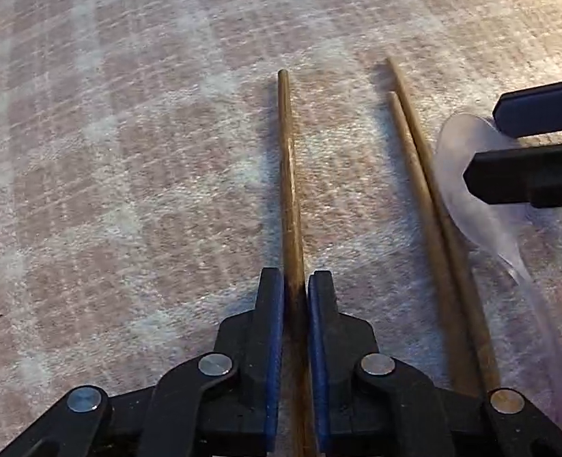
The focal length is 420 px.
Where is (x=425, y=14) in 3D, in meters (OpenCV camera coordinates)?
(0.066, -0.096, 0.165)

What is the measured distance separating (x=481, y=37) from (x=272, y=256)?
0.136 m

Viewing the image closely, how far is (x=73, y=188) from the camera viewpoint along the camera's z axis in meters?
0.141

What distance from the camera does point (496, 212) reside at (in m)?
0.137

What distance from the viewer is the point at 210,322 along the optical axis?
12.7 cm

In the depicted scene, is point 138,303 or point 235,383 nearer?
point 235,383

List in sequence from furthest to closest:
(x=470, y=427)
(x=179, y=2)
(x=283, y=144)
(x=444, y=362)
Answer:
(x=179, y=2) → (x=283, y=144) → (x=444, y=362) → (x=470, y=427)

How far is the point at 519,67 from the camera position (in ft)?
0.515

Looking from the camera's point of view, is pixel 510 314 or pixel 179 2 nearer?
pixel 510 314

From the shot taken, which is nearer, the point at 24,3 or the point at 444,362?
the point at 444,362

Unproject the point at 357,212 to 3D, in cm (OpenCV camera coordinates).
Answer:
(2.5, -0.5, 13.8)

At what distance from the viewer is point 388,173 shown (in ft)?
0.465

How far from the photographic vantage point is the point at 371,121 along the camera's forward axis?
0.148 m

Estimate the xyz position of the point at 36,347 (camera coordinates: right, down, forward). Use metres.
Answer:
(-0.083, 0.043, 0.123)

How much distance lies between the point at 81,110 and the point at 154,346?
0.096 m

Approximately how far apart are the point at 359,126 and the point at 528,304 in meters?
0.089

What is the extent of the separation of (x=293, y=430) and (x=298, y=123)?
4.07 inches

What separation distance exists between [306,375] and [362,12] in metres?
0.148

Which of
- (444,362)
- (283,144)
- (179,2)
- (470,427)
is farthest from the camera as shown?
(179,2)

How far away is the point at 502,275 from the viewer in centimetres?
13.0

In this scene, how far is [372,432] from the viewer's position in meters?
0.071

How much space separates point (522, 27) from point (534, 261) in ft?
0.387

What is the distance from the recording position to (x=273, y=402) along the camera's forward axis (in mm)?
77
